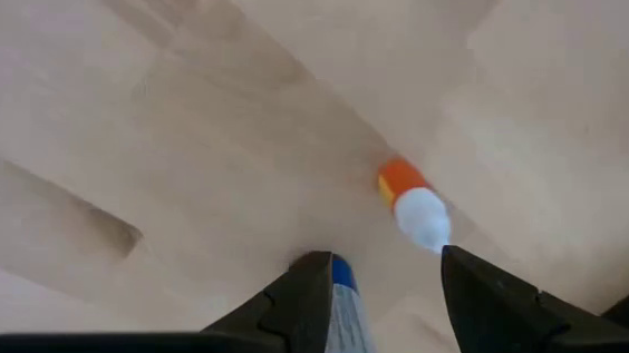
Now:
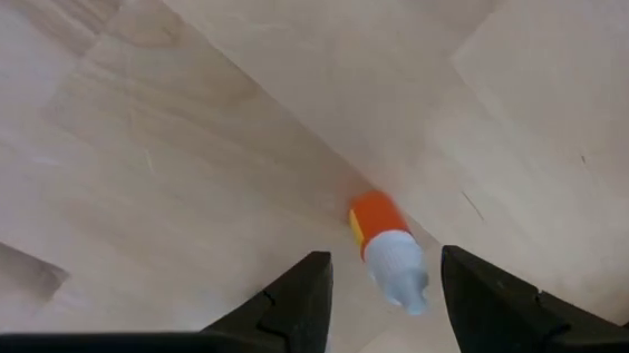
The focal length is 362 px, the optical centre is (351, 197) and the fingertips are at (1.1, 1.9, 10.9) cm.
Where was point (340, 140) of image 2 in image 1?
[371, 114]
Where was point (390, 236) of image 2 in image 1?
[416, 193]
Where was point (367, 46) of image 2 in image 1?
[392, 36]
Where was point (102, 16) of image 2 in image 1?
[180, 12]
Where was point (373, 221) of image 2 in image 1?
[399, 181]
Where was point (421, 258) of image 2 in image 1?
[444, 211]
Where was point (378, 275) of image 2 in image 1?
[408, 228]
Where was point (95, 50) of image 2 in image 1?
[174, 42]
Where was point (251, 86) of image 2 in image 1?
[298, 69]
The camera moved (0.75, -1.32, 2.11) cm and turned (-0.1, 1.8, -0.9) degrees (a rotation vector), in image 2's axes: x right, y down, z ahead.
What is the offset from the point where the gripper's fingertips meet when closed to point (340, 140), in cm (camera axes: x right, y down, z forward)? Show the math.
Match in image 1: (371, 114)
Lens distortion: small
Corrected for the turn = (371, 114) rotated by (0.1, -1.8, 0.9) degrees = (361, 114)
Parallax in y = 114 - 140 = -26 px
Pixels from centre = 114 - 197 = -83 px
Depth = (focal length * move down - pixels from centre * move ahead) / parallax = (362 * (-1.32) - (-83) * 2.11) / (-26) = (-477.84 - (-175.13)) / (-26) = -302.71 / (-26) = 11.6 cm
Right of the camera = (x - centre x) * depth / focal length = (340 - 351) * 11.6 / 362 = -0.4 cm
Down from the camera = (y - centre y) * depth / focal length = (140 - 197) * 11.6 / 362 = -1.8 cm
Offset = (right, down, depth) - fingertips = (-0.4, -1.8, 11.6) - (1.1, 1.9, 10.9) = (-1.5, -3.7, 0.7) cm
Would closing now pinch that exact spot? no
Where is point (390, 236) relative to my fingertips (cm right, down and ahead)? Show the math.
Match in image 1: (416, 193)
Lens distortion: small
Corrected for the turn = (416, 193) rotated by (0.1, -1.8, 0.9) degrees = (404, 193)
Parallax in y = 193 - 236 = -43 px
Pixels from centre = 193 - 197 = -4 px
Depth = (focal length * move down - pixels from centre * move ahead) / parallax = (362 * (-1.32) - (-4) * 2.11) / (-43) = (-477.84 - (-8.44)) / (-43) = -469.4 / (-43) = 10.9 cm
Right of the camera = (x - centre x) * depth / focal length = (390 - 351) * 10.9 / 362 = 1.2 cm
Down from the camera = (y - centre y) * depth / focal length = (236 - 197) * 10.9 / 362 = 1.2 cm
Offset = (right, down, depth) - fingertips = (1.2, 1.2, 10.9) - (1.1, 1.9, 10.9) = (0.1, -0.7, 0.0) cm
Would closing now pinch that exact spot? yes
